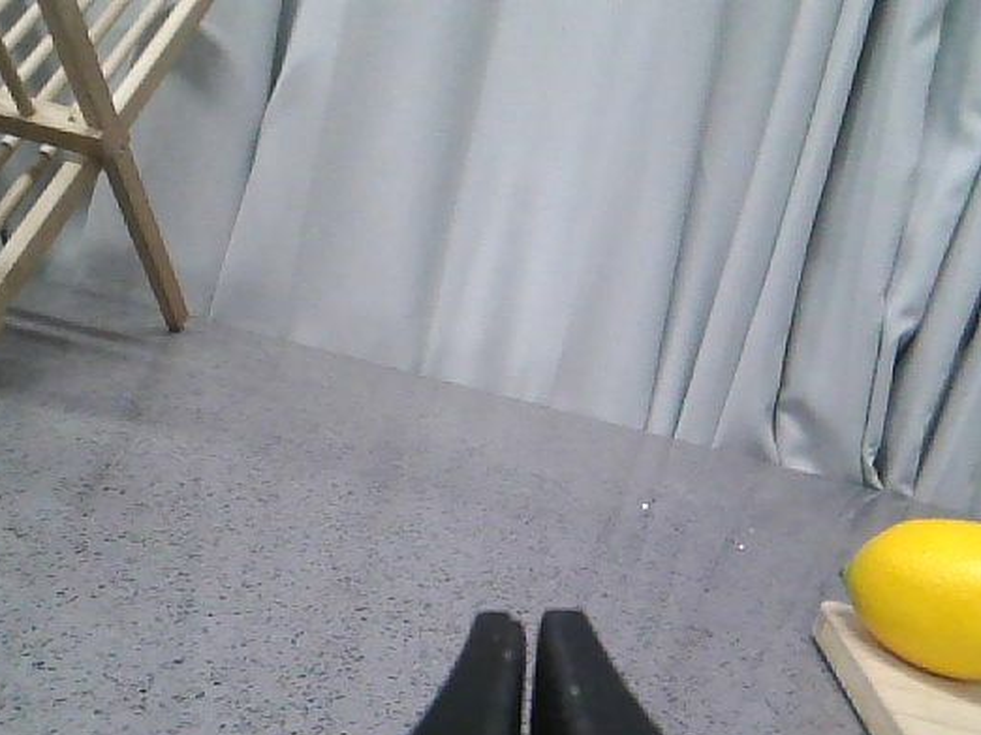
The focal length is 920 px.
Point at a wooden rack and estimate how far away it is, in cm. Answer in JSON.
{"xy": [12, 61], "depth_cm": 50.6}
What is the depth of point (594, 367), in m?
0.783
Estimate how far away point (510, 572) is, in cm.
44.4
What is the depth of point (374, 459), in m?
0.553
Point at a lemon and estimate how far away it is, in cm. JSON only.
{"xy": [959, 596], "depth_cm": 37.9}
